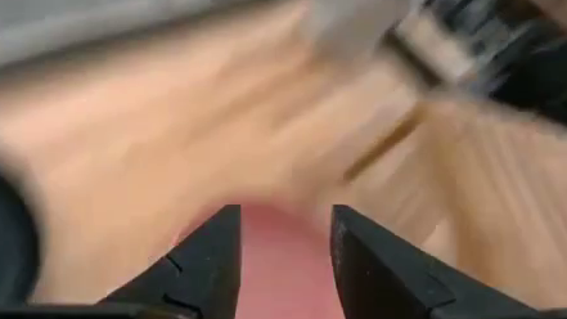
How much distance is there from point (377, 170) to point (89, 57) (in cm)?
38.7

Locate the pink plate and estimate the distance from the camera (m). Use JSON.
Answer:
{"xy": [282, 301], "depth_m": 0.410}

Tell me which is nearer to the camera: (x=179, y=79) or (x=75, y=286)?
(x=75, y=286)

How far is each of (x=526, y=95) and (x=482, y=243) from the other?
0.440 meters

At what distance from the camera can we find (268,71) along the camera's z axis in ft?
1.887

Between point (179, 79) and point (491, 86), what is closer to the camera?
point (179, 79)

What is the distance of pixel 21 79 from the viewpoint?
0.391 meters

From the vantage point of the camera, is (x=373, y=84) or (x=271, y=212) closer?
(x=271, y=212)

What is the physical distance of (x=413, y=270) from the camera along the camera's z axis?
72mm

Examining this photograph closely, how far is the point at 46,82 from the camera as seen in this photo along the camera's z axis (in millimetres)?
406

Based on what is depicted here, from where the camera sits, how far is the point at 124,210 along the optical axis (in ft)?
1.247

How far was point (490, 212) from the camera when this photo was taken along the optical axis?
1.142 ft

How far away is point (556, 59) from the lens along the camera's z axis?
632 millimetres

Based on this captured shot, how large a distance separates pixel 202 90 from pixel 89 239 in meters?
0.225

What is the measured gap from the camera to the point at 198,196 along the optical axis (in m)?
0.425

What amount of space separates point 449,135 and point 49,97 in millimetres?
384

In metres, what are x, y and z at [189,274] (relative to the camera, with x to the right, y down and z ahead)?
(-0.015, 0.018, 0.066)

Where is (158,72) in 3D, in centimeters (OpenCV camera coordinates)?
(-14.8, -10.3, 48.2)
